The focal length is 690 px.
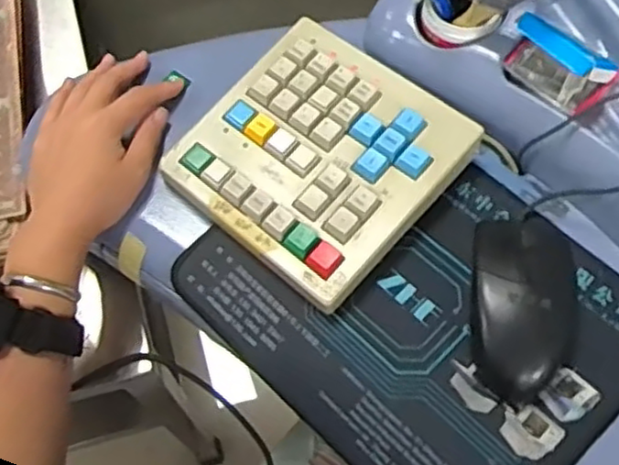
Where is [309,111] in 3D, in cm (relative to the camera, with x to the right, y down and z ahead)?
(-0.1, -8.4, 47.9)

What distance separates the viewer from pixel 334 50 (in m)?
0.497

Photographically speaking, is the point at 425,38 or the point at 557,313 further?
the point at 425,38

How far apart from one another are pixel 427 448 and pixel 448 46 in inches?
10.71

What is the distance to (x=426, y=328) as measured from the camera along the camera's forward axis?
17.58 inches

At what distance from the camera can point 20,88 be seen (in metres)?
0.611

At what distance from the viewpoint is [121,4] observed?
99.0cm

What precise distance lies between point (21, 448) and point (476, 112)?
37.8 cm

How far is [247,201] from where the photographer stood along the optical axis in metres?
0.456

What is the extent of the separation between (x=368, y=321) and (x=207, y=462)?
0.775 meters

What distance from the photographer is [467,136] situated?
46.3 centimetres

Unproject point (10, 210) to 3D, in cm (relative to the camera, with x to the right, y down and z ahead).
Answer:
(-24.4, -1.8, 54.3)

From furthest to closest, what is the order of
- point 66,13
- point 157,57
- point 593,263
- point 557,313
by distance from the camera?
point 66,13 → point 157,57 → point 593,263 → point 557,313

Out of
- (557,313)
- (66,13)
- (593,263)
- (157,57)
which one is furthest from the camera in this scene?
(66,13)

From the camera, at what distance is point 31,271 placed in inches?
17.44

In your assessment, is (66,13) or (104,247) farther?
(66,13)

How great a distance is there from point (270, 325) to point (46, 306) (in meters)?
0.146

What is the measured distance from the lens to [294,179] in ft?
1.523

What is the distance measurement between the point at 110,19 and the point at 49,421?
2.390 ft

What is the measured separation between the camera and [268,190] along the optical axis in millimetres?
460

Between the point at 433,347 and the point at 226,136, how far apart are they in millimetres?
196

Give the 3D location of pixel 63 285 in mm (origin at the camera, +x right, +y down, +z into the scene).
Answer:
(-166, 36, 455)

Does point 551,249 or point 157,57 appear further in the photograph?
point 157,57
